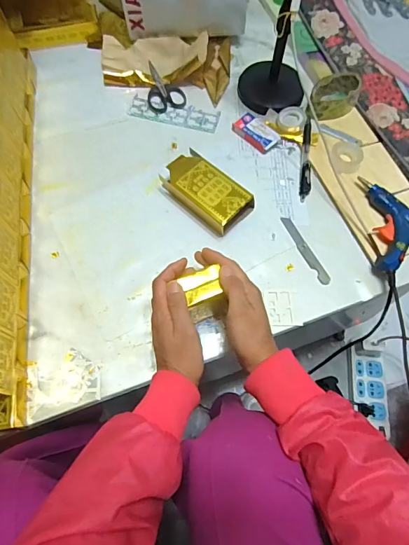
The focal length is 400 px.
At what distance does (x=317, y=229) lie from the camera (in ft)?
1.857

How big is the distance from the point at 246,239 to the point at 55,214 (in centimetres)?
27.4

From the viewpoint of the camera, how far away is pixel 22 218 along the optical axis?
54.1cm

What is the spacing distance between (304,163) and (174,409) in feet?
1.335

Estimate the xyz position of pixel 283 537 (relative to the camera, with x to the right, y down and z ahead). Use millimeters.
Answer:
(67, 224, 337)

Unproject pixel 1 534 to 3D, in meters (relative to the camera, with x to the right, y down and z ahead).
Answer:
(-0.164, 0.212, 0.323)

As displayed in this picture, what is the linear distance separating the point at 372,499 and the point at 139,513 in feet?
0.620

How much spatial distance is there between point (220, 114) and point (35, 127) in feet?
0.967

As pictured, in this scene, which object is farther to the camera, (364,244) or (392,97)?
(392,97)

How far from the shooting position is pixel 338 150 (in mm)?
603

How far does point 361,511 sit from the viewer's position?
0.317m

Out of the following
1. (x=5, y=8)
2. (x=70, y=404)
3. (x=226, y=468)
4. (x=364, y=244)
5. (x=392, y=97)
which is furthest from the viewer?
(x=392, y=97)

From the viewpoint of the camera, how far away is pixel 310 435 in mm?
356

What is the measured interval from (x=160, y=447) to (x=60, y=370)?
7.86 inches

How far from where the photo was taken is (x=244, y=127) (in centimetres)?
61.8

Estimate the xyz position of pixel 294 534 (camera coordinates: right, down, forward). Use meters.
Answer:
(0.077, 0.226, 0.344)

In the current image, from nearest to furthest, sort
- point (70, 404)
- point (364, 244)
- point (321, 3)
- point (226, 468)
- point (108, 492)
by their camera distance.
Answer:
point (108, 492), point (226, 468), point (70, 404), point (364, 244), point (321, 3)

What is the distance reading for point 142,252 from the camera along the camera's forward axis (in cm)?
55.1

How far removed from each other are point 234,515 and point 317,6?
135.2cm

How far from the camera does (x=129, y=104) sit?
64.9cm

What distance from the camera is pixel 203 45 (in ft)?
2.195

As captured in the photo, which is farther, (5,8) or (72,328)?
(5,8)

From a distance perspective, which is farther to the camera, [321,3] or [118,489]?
[321,3]
